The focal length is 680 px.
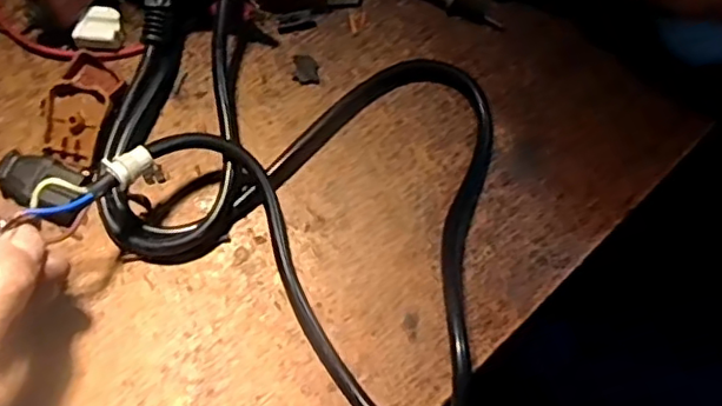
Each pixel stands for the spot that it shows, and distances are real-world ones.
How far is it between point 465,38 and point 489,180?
0.290 feet

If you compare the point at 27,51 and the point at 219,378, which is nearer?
the point at 219,378

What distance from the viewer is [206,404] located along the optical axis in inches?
12.19

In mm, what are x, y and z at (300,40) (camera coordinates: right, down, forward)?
(-34, -92, 380)

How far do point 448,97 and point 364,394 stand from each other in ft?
0.537

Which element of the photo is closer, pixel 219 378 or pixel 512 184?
pixel 219 378

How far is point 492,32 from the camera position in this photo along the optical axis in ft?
1.272

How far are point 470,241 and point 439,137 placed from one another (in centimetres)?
6.0

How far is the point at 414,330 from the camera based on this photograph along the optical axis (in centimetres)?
32.4

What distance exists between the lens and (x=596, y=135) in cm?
36.5

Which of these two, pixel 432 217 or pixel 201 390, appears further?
pixel 432 217

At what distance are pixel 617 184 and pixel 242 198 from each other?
0.635 ft

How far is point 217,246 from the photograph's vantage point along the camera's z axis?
338 mm

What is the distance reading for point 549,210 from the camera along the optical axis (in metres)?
0.351

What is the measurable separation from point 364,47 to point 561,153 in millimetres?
121

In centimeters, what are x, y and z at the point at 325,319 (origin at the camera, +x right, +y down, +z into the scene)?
(-1.7, 5.5, 32.3)

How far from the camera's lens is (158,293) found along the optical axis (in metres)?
0.326

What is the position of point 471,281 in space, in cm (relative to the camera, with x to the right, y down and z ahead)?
(5.3, 3.8, 33.3)

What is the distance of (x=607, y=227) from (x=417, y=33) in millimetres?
146

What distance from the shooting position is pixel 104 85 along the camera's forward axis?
14.08 inches

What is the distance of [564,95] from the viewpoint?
372mm
